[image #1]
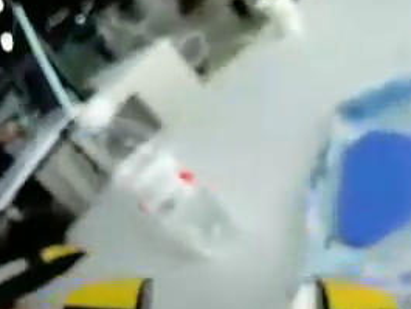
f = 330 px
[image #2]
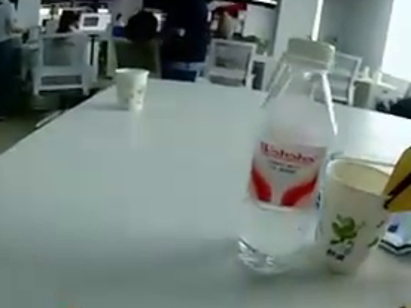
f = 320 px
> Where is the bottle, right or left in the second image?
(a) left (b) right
b
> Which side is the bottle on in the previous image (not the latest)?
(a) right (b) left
b
